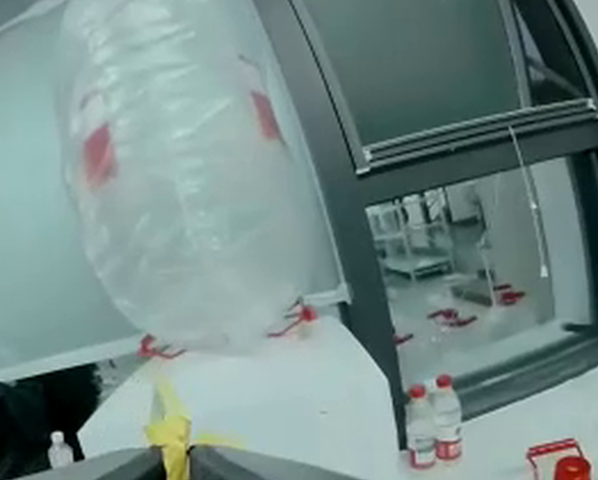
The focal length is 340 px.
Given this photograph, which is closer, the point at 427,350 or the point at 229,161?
the point at 229,161

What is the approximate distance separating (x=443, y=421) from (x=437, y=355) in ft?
2.103

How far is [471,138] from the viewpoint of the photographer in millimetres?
953

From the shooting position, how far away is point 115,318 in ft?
2.957

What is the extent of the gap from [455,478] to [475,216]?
930mm

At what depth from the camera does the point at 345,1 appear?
99.9cm

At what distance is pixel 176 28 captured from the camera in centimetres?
30.9

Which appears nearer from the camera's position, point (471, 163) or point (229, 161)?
point (229, 161)

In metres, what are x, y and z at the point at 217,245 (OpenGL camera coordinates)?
(-0.066, -0.004, -0.281)

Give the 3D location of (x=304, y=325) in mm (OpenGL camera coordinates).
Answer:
(10, -110, -451)

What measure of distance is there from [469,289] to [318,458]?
132.6cm

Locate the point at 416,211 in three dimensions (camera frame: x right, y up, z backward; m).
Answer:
(0.370, 0.090, -1.133)

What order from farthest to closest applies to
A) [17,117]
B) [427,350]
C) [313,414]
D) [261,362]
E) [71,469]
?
1. [427,350]
2. [17,117]
3. [261,362]
4. [313,414]
5. [71,469]

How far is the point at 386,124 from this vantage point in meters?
0.988

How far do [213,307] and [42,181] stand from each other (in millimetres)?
967

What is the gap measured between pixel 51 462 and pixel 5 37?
1.559 meters

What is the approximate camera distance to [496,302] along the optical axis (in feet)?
4.757

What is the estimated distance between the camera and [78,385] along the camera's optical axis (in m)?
0.933

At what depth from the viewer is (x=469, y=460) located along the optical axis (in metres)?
0.798

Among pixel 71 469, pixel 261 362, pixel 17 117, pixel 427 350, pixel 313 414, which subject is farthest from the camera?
pixel 427 350

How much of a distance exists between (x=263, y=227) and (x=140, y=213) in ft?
0.366

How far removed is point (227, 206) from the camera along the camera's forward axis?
0.961 feet

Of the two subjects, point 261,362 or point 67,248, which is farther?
point 67,248
